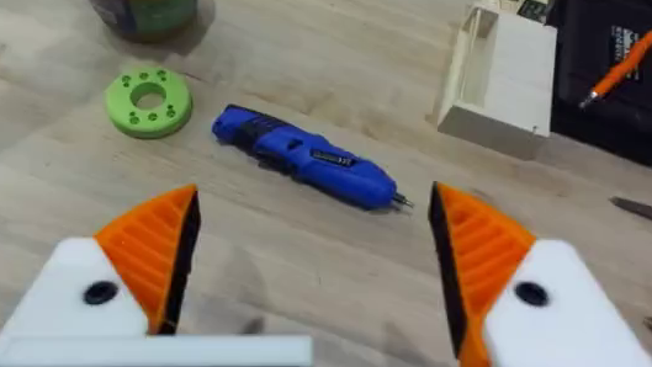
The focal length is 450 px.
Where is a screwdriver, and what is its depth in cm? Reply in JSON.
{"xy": [306, 158], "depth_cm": 46.0}
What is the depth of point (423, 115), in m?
0.556
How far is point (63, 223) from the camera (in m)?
0.439
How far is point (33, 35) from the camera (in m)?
0.541
